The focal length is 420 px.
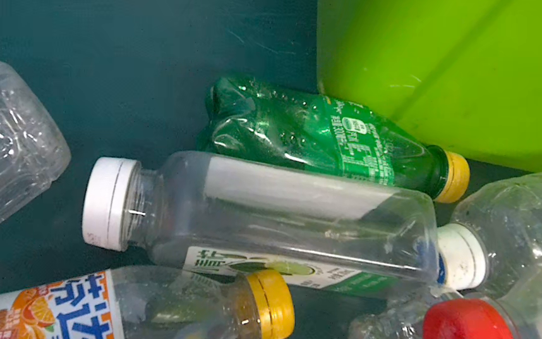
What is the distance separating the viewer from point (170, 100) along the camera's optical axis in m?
0.256

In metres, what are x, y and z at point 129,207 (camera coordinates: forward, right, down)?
(0.179, -0.062, 0.015)

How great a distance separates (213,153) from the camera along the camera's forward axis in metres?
0.186

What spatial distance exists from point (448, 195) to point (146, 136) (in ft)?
0.588

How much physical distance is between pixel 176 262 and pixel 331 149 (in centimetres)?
9.4

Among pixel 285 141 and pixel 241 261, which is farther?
pixel 285 141

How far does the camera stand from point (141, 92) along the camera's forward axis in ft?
0.830

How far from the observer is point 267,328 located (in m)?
0.188

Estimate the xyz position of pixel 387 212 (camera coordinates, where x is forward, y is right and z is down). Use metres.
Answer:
(0.198, 0.051, 0.018)

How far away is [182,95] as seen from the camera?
0.260m

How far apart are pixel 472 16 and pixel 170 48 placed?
0.173 meters

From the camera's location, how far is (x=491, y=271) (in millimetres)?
223

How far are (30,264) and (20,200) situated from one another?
1.41 inches

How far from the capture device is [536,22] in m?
0.187

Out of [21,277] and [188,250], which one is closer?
[188,250]

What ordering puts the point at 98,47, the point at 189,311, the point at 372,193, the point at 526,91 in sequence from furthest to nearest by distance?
the point at 98,47, the point at 526,91, the point at 372,193, the point at 189,311

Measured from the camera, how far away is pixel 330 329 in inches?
9.30

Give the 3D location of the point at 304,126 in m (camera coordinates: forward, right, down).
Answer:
(0.228, 0.016, -0.021)

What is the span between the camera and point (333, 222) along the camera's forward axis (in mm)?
192

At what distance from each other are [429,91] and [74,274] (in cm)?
20.6

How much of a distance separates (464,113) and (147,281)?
192mm

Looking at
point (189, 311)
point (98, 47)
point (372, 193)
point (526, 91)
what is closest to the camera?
point (189, 311)

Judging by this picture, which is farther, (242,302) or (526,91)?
(526,91)
